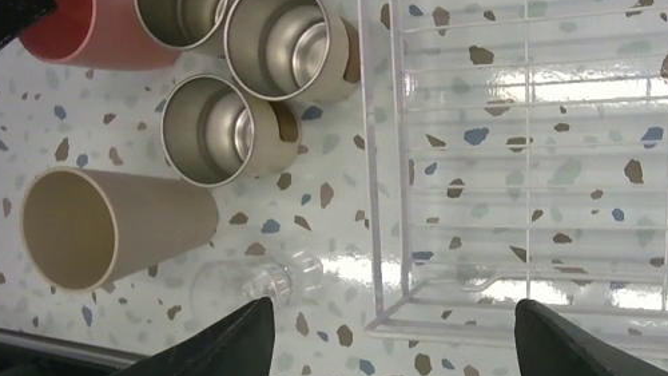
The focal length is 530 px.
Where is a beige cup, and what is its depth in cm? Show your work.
Position in the image: (98, 226)
Endpoints: (111, 282), (124, 174)
Apparent size = sqrt((124 - 111)**2 + (282 - 174)**2) = 109 px
Actual size ~ 7.7 cm
Distance = focal length * actual size / apparent size = 530 * 7.7 / 109 = 37.4 cm
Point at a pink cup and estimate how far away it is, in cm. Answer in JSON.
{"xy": [95, 30], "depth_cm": 35.5}
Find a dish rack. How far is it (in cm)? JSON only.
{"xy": [591, 141], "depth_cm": 36.8}
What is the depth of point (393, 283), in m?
0.428
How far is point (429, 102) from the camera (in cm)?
39.8
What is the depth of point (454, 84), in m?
0.390
